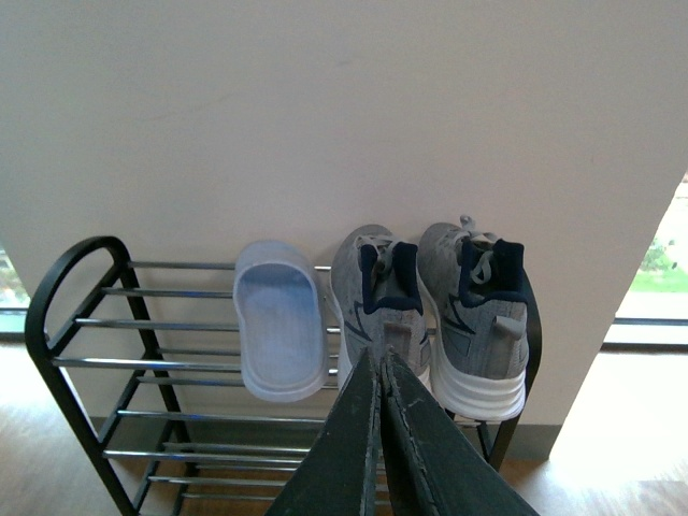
(1) The spot at column 456, row 24 is it farther from camera than the spot at column 586, row 299? Reply YES or NO.
Solution: NO
(2) The spot at column 441, row 212 is how far from the camera in m? Roughly is fine.
Solution: About 0.56 m
(3) What's the range from the camera to the spot at column 287, row 177 in m? Roughly is fine.
Solution: About 0.53 m
